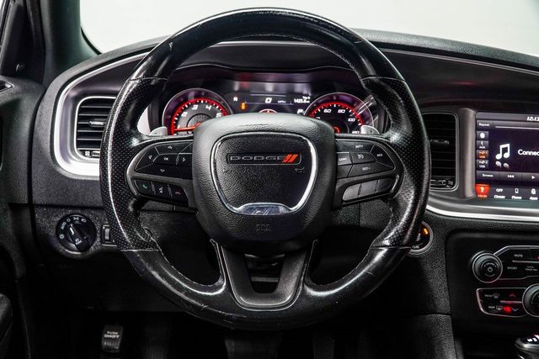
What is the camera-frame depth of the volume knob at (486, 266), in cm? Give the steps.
Edge pixels: (471, 267), (502, 267)
Actual size parallel to the image plane ≈ 4.5 cm
Size in pixels = 502 − 471 = 31 px
Focal length ≈ 580 px
Depth = focal length × actual size / size in pixels = 580 × 4.5 / 31 = 84.2 cm
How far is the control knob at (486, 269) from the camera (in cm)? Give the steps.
Edge pixels: (471, 267), (502, 267)
Actual size parallel to the image plane ≈ 4.5 cm
Size in pixels = 502 − 471 = 31 px
Depth = focal length × actual size / size in pixels = 580 × 4.5 / 31 = 84.2 cm
